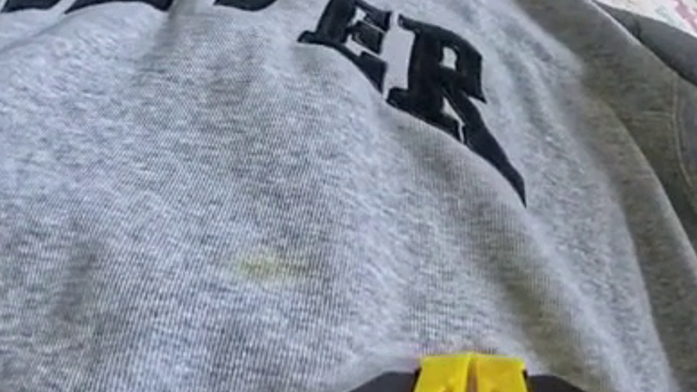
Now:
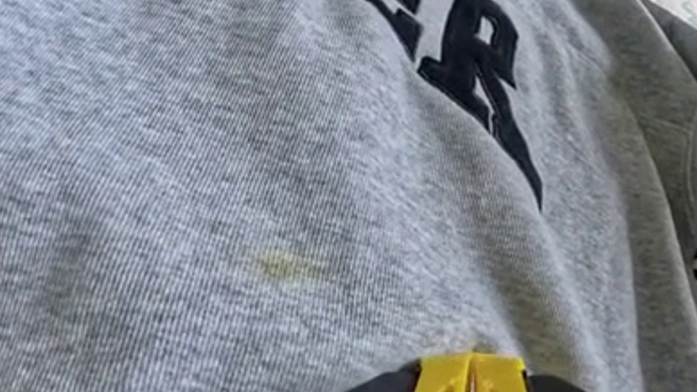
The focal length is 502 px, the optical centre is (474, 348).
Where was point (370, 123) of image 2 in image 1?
[341, 143]
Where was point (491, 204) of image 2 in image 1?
[467, 203]
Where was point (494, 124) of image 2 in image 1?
[465, 134]
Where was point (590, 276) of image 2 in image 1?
[588, 259]
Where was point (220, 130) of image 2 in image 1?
[206, 165]
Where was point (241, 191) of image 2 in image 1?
[227, 210]
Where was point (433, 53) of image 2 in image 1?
[400, 83]
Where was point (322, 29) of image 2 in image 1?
[290, 75]
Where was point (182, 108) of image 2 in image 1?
[173, 152]
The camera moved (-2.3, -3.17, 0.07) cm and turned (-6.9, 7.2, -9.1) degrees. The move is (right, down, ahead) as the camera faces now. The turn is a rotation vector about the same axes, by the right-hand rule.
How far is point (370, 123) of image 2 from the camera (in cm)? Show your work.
Match in image 1: (341, 143)
Lens distortion: too large to triangulate
Depth by eye ~ 16.9 cm
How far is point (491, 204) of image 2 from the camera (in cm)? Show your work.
Match in image 1: (467, 203)
Lens distortion: small
Without the rotation = (467, 203) rotated by (6.9, -7.2, 9.1) degrees = (431, 129)
Shift in y = 129 - 204 = -75 px
Pixels from centre = 129 - 348 = -219 px
Depth = (focal length * move down - pixels from centre * move ahead) / shift = (502 * (-3.17) - (-219) * 0.07) / (-75) = (-1591.34 - (-15.33)) / (-75) = -1576.01 / (-75) = 21.0 cm
